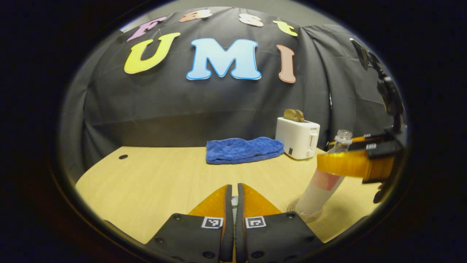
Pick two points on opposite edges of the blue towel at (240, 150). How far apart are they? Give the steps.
Actual size ≈ 32.8 cm
Endpoints: (206, 152), (283, 149)
Size in pixels = √((283 - 206)² + (152 - 149)²) = 77 px
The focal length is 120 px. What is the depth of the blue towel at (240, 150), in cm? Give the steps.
Distance from the camera = focal length × actual size / size in pixels = 120 × 32.8 / 77 = 51.1 cm
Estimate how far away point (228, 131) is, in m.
0.570
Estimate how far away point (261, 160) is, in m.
0.439
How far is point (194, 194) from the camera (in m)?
0.245
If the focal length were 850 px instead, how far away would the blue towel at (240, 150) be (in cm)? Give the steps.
Distance from the camera = focal length × actual size / size in pixels = 850 × 32.8 / 77 = 362.1 cm
